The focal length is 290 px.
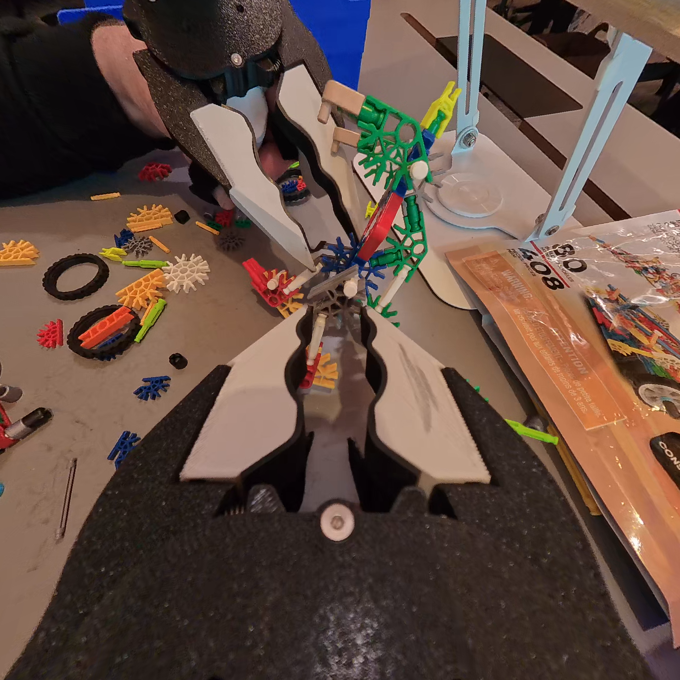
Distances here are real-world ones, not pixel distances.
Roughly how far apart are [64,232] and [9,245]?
1.54 inches

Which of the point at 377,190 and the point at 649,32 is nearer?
the point at 649,32

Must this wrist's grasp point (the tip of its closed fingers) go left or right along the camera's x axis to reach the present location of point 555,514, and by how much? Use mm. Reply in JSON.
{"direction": "right", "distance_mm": 42}

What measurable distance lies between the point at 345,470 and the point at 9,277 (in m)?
0.31

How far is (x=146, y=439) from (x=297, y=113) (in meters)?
0.18

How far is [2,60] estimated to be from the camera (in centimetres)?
19.8

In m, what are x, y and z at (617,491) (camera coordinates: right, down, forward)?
(0.145, 0.079, 0.149)

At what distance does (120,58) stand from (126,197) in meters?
0.12

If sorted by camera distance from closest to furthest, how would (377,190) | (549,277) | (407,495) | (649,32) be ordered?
(407,495) → (649,32) → (549,277) → (377,190)

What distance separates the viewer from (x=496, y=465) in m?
0.07

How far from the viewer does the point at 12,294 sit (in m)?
0.23

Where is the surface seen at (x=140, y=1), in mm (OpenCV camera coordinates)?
(-96, -162, 137)

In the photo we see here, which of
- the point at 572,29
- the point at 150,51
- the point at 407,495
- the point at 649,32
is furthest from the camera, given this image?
the point at 572,29

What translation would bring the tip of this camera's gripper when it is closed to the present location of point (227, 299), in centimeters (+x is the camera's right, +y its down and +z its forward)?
(-9.0, -1.7, 7.6)

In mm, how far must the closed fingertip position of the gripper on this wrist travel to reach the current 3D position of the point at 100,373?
176

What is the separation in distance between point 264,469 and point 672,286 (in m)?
0.34

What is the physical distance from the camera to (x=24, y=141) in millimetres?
228

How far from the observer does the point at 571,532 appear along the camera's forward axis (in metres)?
0.05

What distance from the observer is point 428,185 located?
0.29m

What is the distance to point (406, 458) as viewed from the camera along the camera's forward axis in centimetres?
6.7

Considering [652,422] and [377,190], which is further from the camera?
[377,190]

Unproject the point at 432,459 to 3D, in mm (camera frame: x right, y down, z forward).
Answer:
(22, 28, 67)

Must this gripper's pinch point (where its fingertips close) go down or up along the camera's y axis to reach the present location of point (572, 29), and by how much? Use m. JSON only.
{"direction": "up", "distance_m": 1.948}

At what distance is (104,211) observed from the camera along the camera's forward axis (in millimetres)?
271

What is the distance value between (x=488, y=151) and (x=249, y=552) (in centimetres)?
40.8

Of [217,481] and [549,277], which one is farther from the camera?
[549,277]

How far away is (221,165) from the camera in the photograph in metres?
0.16
